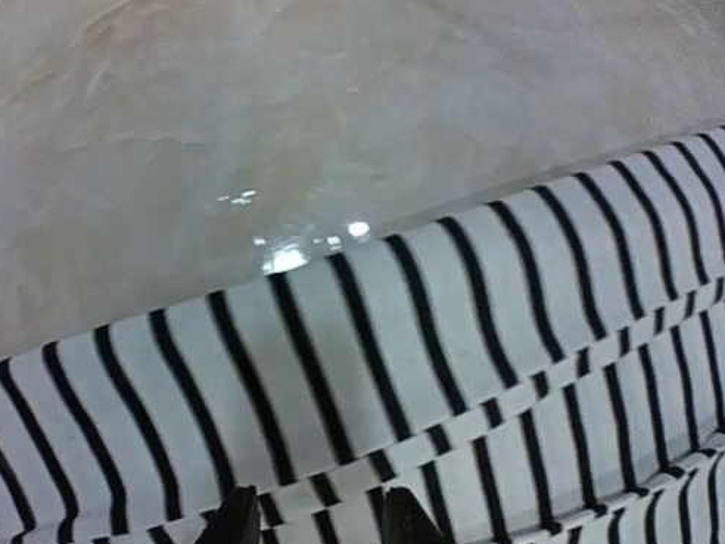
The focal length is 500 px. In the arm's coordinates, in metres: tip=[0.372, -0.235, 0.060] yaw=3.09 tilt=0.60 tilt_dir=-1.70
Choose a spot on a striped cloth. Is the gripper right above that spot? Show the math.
Striped cloth: pixel (556, 358)
Going straight down, the gripper lands at: (311, 454)
Offset right in the picture ≈ 0.081 m
Offset up in the picture ≈ 0.027 m
Picture right, in the arm's axes = (cos(yaw), sin(yaw)) = (cos(3.09), sin(3.09)) = (-0.999, 0.052)
Picture up, in the arm's axes = (-sin(yaw), cos(yaw)) = (-0.052, -0.999)
Move = offset right × picture right + offset up × picture up = 0.081 × (-0.999, 0.052) + 0.027 × (-0.052, -0.999) = (-0.082, -0.023) m
Goal = tip + move = (0.372, -0.235) + (-0.082, -0.023) = (0.290, -0.258) m
Length of the move = √((-0.082)² + (-0.023)²) = 0.085 m
Lined up (within 0.02 m)? 0.085 ≥ 0.02, so no
